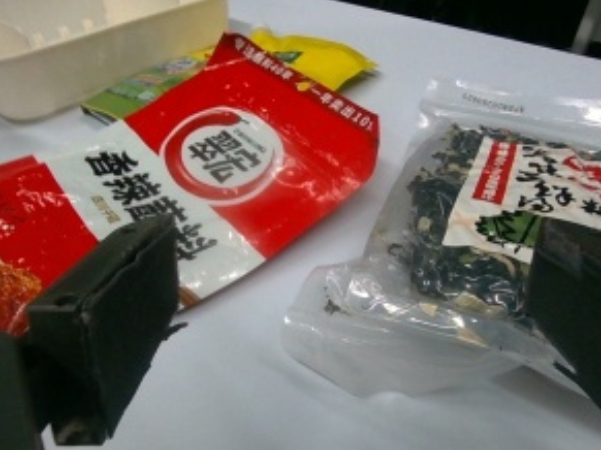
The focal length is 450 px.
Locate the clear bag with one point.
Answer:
[531,199]

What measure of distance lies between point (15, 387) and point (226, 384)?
130 mm

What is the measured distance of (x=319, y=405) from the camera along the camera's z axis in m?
0.168

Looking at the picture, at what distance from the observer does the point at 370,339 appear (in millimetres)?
161

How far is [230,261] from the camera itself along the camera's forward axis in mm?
211

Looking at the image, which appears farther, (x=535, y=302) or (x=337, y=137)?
(x=337, y=137)

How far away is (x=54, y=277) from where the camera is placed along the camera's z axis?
7.35 inches

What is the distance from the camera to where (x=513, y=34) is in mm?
2008

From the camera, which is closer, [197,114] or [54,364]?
[54,364]

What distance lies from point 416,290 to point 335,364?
4.6 centimetres

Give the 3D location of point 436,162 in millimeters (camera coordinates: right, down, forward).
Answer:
(75, -34, 244)

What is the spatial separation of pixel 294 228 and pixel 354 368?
73 mm

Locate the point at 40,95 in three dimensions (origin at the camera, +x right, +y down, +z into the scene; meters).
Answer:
(-0.184, -0.091, 0.317)

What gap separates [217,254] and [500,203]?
13.3cm

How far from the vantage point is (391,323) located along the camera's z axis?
6.20 inches

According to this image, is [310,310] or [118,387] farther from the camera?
[310,310]

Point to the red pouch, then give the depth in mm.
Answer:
(211, 168), 253 mm

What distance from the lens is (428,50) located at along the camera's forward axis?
16.72 inches

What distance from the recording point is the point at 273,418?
6.48 inches
